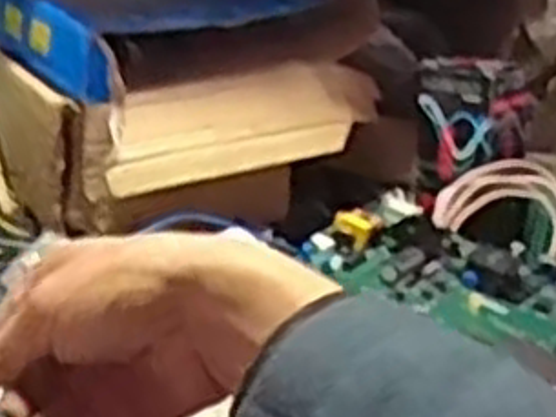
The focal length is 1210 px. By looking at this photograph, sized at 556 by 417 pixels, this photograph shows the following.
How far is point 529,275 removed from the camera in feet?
2.203

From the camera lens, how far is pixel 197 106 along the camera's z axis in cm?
70.9

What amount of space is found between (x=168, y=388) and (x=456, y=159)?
1.051ft

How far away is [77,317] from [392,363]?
5.22 inches

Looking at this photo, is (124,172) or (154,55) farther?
(154,55)

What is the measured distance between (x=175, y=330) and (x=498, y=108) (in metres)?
0.340

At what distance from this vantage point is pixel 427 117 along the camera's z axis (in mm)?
746

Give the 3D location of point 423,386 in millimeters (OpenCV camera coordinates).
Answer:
(44, 54, 378)

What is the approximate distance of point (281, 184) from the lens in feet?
2.428

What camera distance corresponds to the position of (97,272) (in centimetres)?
46.0

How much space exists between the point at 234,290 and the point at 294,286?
0.022m

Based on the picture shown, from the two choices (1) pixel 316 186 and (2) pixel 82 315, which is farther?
(1) pixel 316 186

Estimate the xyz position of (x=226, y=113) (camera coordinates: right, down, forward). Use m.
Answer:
(-0.030, -0.056, 0.713)

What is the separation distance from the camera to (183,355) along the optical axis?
1.525 ft

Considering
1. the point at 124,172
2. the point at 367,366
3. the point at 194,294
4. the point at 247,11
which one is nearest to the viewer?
the point at 367,366

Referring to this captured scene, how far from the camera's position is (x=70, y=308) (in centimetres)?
46.0

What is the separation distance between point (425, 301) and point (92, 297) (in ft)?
0.720

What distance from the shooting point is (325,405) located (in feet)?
1.281

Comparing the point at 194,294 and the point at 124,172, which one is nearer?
the point at 194,294

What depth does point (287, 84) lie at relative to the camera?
74.0cm

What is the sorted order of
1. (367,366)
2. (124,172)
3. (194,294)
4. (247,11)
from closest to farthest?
(367,366), (194,294), (124,172), (247,11)

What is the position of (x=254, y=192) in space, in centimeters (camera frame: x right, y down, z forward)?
(-1.4, -1.0, 72.6)

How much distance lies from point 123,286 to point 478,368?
13.8cm
